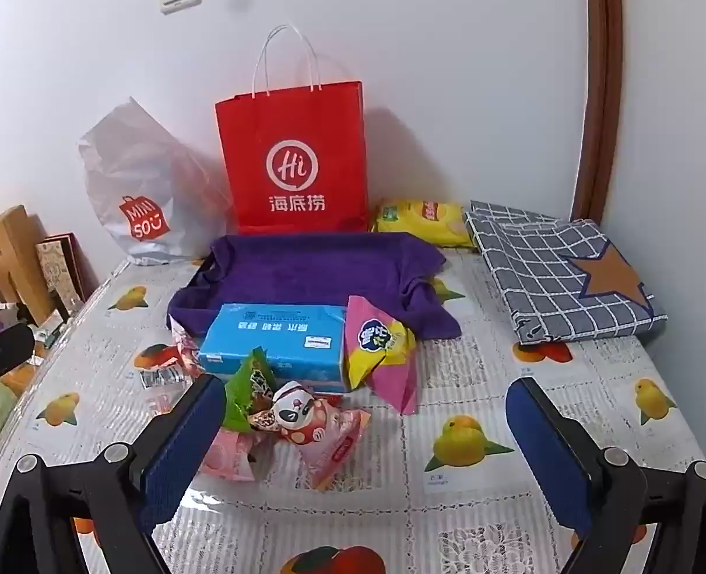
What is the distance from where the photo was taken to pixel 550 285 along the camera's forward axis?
18.17 inches

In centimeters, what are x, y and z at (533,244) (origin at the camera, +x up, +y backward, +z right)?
(7.2, -55.9, 31.0)

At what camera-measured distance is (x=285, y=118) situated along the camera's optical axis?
0.484 meters

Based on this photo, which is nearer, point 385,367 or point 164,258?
point 385,367

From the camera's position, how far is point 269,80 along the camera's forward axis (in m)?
0.558

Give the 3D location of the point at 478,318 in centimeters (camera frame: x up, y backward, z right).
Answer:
(-4.1, -44.6, 16.3)

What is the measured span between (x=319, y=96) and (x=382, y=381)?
0.389 metres

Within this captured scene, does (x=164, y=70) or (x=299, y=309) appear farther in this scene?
(x=164, y=70)

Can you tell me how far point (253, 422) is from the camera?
277mm

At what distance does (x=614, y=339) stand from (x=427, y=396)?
279 millimetres

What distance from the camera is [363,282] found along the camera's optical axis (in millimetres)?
525

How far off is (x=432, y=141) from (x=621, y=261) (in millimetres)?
402

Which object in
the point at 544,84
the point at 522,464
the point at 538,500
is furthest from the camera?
the point at 544,84

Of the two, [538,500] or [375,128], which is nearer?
[538,500]

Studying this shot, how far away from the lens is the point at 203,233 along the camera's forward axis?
1.930ft

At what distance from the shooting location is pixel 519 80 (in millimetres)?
529

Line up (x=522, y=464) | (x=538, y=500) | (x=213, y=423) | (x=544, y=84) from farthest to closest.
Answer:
(x=544, y=84) > (x=522, y=464) > (x=538, y=500) > (x=213, y=423)

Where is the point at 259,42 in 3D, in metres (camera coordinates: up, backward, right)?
(0.434, -0.518, -0.171)

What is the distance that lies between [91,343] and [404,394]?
462mm

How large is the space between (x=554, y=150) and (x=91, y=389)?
2.888 feet

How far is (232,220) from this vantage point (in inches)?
25.07

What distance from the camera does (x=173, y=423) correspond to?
0.261 feet

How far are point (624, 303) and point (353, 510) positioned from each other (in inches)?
17.35
